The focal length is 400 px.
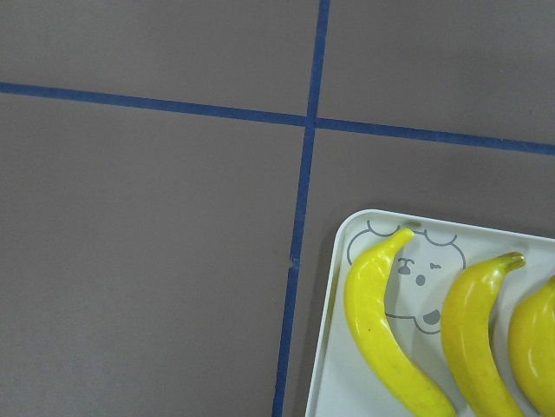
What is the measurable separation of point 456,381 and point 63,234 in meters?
0.401

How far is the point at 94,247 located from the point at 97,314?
67 millimetres

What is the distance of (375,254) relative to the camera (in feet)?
1.193

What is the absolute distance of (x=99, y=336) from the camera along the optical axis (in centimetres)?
39.7

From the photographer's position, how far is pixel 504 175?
38.6 cm

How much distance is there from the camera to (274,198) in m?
0.389

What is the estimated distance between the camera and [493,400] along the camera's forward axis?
355 mm

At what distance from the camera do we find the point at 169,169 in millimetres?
390

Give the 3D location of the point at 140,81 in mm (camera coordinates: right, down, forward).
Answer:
(-132, -124, 386)

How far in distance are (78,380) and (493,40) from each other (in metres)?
0.520

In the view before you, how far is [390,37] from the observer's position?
382 millimetres

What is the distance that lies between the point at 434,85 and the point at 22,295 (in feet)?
1.473

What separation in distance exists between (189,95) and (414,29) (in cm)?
22.3

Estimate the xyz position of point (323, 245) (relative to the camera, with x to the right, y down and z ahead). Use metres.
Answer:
(0.044, 0.034, 0.391)

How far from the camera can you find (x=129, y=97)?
0.387 meters

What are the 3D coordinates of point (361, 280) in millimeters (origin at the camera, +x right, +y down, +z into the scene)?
(74, 62, 359)

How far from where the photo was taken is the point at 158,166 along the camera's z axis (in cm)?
39.0

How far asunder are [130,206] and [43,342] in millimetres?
162
